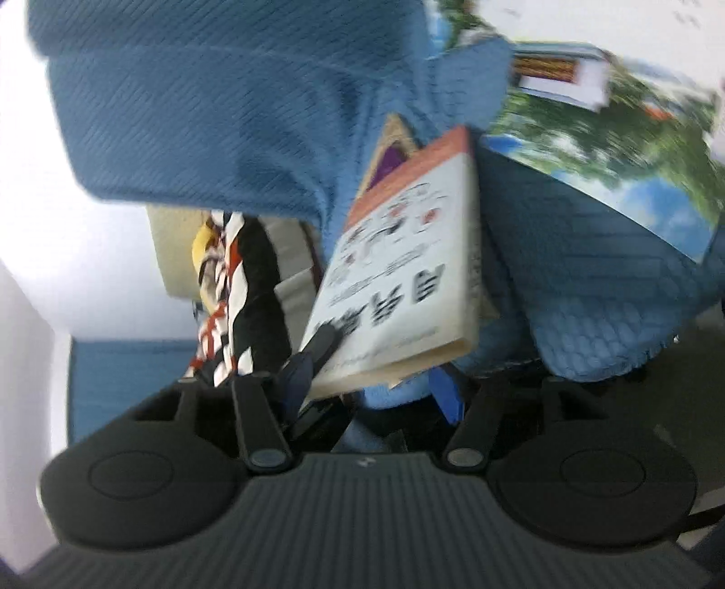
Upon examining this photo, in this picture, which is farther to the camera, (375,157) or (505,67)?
(375,157)

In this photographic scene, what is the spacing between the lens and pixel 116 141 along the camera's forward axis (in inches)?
16.20

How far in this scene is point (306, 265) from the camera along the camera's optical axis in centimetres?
66.4

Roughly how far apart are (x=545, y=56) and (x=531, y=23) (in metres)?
0.036

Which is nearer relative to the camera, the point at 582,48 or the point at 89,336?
the point at 582,48

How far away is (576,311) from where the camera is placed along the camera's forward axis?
17.6cm

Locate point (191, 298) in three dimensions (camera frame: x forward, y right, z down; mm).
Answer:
(2373, -1385, 147)

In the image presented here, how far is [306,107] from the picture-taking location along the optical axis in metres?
0.442

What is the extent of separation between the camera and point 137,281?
2.239 meters

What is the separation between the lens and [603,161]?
145mm

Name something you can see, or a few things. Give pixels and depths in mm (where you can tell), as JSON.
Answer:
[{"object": "brochure", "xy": [602, 154], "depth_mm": 145}, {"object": "paperback", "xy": [399, 280]}]

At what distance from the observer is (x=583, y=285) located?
0.171 meters

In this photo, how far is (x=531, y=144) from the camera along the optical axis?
197mm

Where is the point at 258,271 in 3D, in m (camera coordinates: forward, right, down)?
(0.639, -0.218, -0.016)

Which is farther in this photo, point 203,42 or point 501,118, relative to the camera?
point 203,42

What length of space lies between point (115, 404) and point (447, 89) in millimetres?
3393

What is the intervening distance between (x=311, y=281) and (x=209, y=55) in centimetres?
42.3

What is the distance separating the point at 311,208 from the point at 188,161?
256mm
